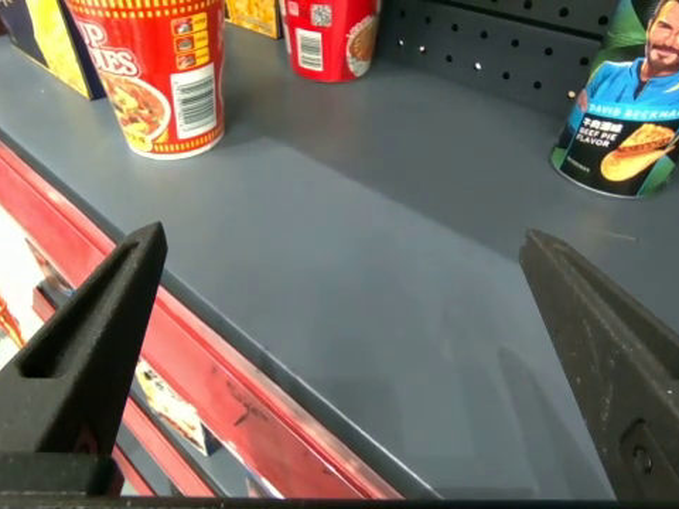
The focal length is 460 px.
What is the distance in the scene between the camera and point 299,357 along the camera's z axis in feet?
0.68

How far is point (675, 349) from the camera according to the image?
3.38 inches

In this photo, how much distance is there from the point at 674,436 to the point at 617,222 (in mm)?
244

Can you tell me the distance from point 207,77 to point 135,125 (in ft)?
0.19

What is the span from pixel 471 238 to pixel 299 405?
0.14 metres

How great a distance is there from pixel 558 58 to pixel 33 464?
0.39 m

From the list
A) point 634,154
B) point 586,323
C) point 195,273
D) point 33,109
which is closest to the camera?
point 586,323

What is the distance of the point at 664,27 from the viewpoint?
239mm

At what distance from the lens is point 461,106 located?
1.233ft

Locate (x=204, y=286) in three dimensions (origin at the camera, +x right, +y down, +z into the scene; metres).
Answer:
(-0.068, 0.016, 0.231)

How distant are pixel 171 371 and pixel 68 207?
124 mm

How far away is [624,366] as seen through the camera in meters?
0.09

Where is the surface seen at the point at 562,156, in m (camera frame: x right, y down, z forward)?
(0.144, -0.064, 0.310)

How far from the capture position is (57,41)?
33.9cm

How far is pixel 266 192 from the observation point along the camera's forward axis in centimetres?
28.4

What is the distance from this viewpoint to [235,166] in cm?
30.2

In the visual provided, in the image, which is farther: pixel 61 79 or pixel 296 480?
pixel 61 79

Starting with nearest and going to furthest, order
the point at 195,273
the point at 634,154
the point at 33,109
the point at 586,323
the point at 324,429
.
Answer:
the point at 586,323 → the point at 324,429 → the point at 195,273 → the point at 634,154 → the point at 33,109

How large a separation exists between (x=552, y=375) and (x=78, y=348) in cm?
19.3

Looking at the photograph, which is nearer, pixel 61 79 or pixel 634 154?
pixel 634 154

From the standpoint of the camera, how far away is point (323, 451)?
0.18m

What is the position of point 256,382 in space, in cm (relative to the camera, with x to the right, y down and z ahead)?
(-3.5, 5.4, 19.6)

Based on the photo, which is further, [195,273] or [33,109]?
[33,109]
